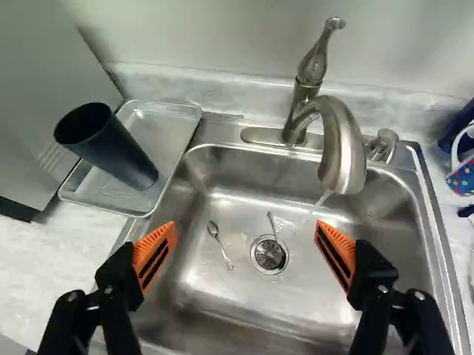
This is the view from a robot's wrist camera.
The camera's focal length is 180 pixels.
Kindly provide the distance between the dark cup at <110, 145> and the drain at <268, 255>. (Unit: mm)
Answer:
464 millimeters
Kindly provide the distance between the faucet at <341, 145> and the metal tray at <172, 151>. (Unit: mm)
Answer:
385 millimeters
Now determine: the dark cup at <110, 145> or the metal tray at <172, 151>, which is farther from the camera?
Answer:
the metal tray
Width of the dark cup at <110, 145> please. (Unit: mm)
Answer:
83 millimeters
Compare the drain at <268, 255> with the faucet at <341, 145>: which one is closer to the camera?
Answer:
the faucet
